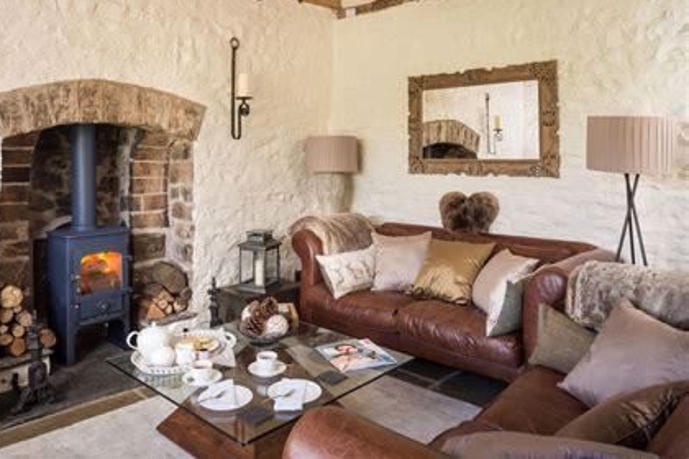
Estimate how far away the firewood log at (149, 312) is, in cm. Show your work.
Edge pixels: (135, 313), (165, 313)
Real size ≈ 20.9 cm
Size in pixels = 165 - 135 = 30 px
Focal length ≈ 540 px
Distance from the camera = focal length × real size / size in pixels = 540 × 20.9 / 30 = 376.2 cm
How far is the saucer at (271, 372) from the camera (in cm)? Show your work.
Edge pixels: (247, 370), (287, 368)
Real size ≈ 16.4 cm
Size in pixels = √((287 - 247)² + (370 - 368)²) = 40 px
Distance from the camera = focal length × real size / size in pixels = 540 × 16.4 / 40 = 221.4 cm
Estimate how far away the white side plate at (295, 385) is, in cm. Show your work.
Edge pixels: (269, 386), (322, 394)
Real size ≈ 20.2 cm
Size in pixels = √((322 - 269)² + (394 - 386)²) = 54 px
Distance from the camera = focal length × real size / size in pixels = 540 × 20.2 / 54 = 202.0 cm
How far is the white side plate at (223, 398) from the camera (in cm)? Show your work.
Edge pixels: (205, 409), (251, 390)
Real size ≈ 18.2 cm
Size in pixels = √((251 - 205)² + (409 - 390)²) = 50 px
Distance from the camera = focal length × real size / size in pixels = 540 × 18.2 / 50 = 196.6 cm
